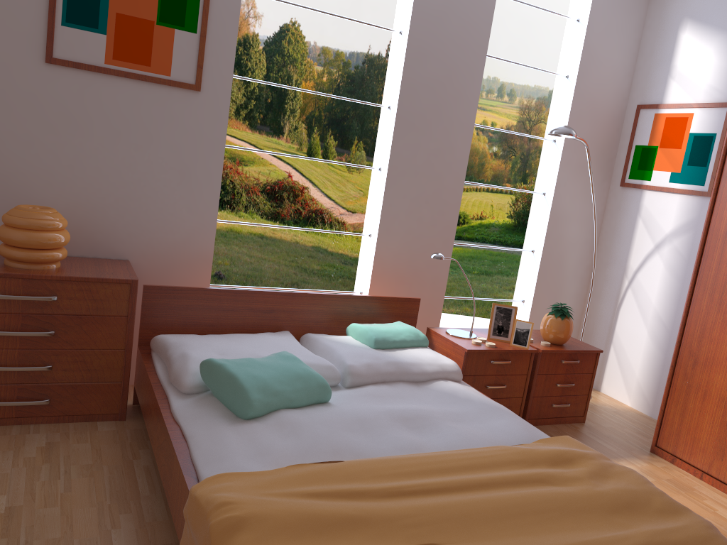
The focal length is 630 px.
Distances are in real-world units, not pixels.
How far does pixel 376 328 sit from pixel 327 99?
2.93 m

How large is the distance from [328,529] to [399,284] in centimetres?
216

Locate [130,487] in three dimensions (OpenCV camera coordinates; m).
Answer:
(-0.81, 0.75, 2.19)

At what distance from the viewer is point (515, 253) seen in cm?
592

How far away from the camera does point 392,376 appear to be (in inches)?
107

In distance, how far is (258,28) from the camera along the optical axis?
5009 millimetres

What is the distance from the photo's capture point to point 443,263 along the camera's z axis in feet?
12.2

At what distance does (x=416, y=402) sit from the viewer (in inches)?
102

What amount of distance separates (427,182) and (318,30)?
2.33 metres

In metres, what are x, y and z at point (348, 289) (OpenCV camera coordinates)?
(-0.14, 0.15, 5.74)

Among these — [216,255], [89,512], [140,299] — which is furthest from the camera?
[216,255]

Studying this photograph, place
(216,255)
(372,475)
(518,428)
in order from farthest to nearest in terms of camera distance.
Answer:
(216,255)
(518,428)
(372,475)

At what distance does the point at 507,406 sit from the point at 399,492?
1614 millimetres

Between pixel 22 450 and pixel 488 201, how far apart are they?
4447 mm

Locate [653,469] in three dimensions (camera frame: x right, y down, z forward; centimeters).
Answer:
(139, 94, 302)

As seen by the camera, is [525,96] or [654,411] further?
[525,96]

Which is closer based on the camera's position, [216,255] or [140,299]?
[140,299]

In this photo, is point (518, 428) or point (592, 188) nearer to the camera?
point (518, 428)

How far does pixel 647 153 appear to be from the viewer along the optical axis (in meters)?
3.90

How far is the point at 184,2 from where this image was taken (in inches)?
111

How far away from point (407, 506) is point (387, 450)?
0.38 meters

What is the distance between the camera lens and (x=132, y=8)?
273 centimetres

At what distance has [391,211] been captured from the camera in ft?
11.5
